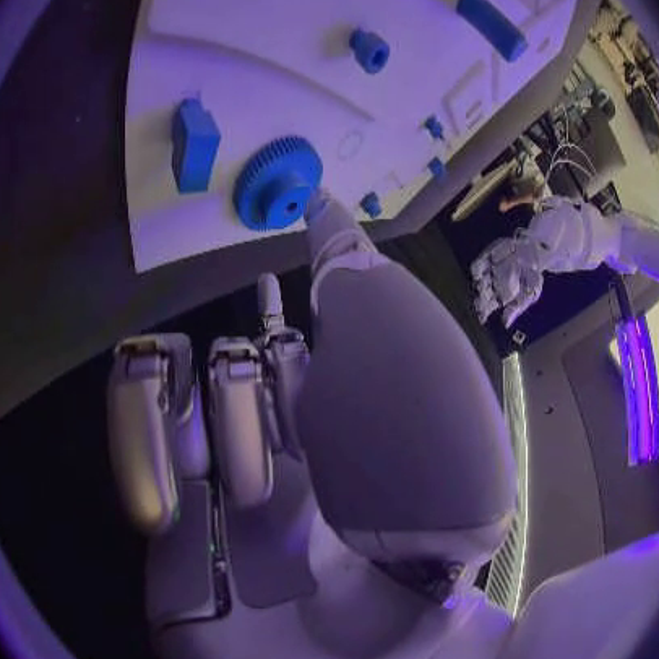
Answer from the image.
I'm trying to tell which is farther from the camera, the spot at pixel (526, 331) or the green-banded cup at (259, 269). No green-banded cup visible
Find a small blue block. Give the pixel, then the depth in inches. (193, 143), 2 inches
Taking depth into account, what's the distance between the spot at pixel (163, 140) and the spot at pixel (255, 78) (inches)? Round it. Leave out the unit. 2
